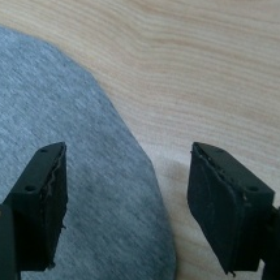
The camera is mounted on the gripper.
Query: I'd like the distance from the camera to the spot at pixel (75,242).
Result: 110 mm.
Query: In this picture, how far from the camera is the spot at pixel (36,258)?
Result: 68 mm.
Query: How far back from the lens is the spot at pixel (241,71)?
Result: 136 mm.
